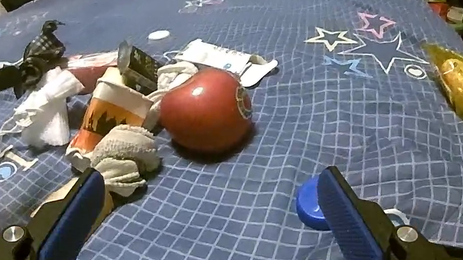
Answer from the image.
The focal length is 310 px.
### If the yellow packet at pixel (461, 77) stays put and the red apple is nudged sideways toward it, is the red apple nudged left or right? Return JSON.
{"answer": "right"}

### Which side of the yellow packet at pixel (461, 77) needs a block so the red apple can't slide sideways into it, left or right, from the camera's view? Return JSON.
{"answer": "left"}

